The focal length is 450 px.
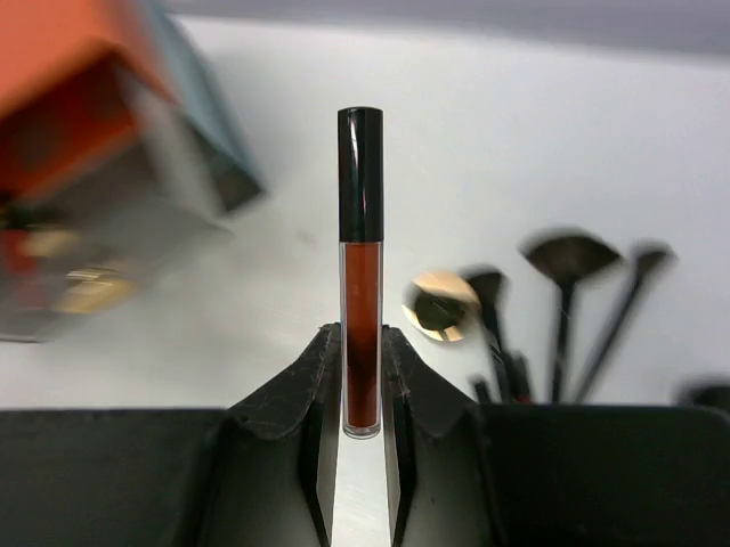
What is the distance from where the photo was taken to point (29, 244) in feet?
1.22

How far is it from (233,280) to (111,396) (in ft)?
0.57

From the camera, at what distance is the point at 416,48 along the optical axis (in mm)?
489

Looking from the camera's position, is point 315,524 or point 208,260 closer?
point 315,524

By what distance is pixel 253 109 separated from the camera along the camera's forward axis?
1.692ft

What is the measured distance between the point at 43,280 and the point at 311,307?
0.26 meters

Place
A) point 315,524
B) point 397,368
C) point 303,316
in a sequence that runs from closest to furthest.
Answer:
point 315,524 < point 397,368 < point 303,316

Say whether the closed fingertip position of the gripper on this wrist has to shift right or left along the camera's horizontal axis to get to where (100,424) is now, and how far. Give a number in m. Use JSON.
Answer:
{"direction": "left", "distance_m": 0.020}

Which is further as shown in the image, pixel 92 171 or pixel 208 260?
pixel 208 260

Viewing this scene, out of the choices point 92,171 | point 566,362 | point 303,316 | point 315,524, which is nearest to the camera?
point 315,524

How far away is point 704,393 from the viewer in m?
0.33

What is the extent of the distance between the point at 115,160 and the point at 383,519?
14.38 inches

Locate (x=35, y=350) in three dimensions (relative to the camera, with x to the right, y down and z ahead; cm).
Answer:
(-36.4, 8.8, 49.7)

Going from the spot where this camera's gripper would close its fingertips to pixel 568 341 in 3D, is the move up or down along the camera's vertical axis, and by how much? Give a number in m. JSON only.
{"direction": "down", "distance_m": 0.038}

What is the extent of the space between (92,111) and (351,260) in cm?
27.7

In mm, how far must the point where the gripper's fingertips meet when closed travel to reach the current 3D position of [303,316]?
294

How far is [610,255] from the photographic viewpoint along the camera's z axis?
1.266ft

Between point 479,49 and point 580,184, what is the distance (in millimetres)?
182

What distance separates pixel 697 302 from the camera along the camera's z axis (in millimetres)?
364

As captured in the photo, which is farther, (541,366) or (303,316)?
(303,316)

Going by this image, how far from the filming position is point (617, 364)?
0.36 metres

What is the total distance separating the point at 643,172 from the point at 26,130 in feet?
1.61

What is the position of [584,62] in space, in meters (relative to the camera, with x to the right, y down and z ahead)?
(0.222, -0.208, 0.441)

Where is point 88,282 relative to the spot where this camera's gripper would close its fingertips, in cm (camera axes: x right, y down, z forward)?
(-16.3, -1.5, 11.8)

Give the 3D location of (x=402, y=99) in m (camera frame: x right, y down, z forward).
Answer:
(0.044, -0.183, 0.476)

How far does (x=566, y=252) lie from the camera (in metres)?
0.39

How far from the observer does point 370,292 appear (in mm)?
139
